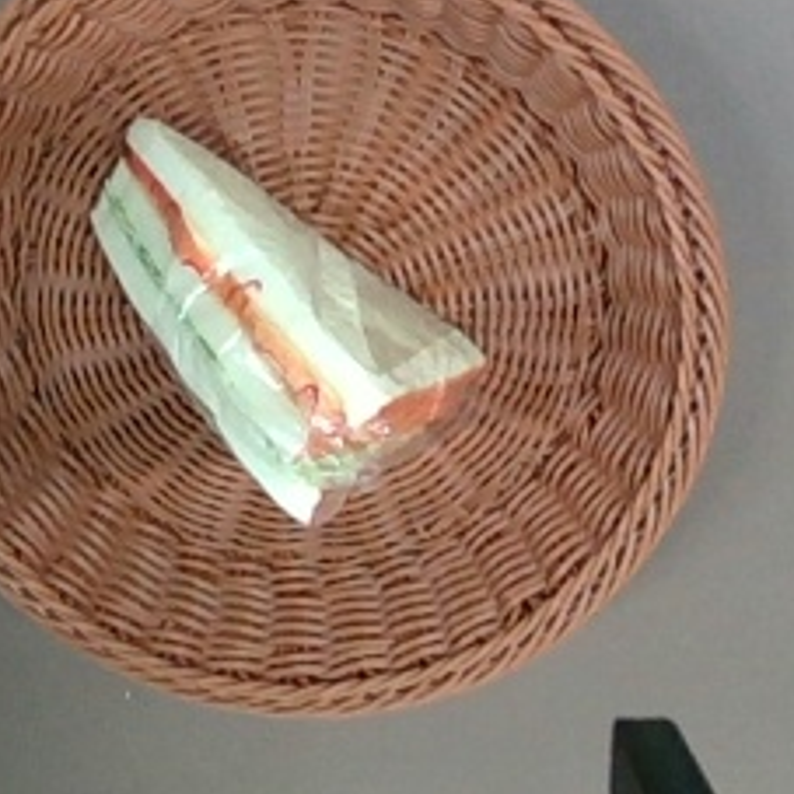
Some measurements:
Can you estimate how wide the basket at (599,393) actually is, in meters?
About 0.290 meters
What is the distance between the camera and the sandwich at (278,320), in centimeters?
About 41.3 centimeters
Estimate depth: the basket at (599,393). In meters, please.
About 0.504 meters
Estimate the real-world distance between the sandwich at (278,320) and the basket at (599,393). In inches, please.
About 5.8 inches
